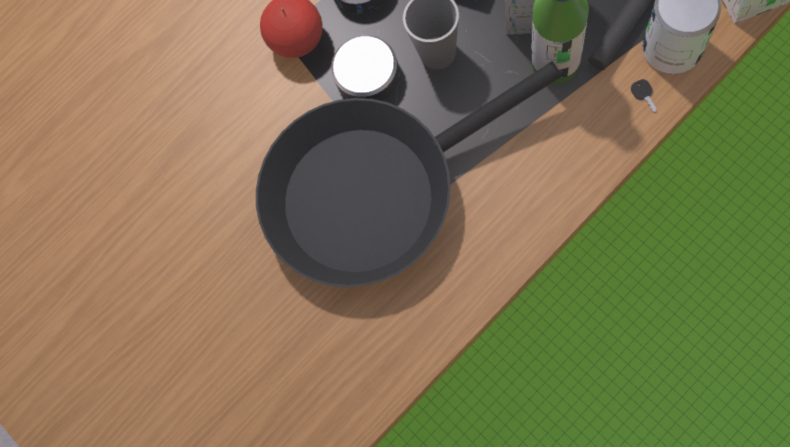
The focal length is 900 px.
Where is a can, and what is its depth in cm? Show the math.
Position in the image: (365, 68)
Opposite edges: (332, 67), (398, 67)
Apparent size = 398 - 332 = 66 px
Actual size ~ 8.5 cm
Depth = focal length * actual size / apparent size = 900 * 8.5 / 66 = 115.9 cm
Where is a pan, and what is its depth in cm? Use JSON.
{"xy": [364, 185], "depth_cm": 113.3}
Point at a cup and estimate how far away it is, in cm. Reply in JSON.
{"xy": [432, 26], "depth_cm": 115.0}
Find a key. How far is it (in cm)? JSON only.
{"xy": [643, 92], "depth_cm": 111.8}
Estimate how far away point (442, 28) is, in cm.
115.2
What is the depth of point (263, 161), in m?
1.115
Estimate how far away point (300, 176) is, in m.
1.147
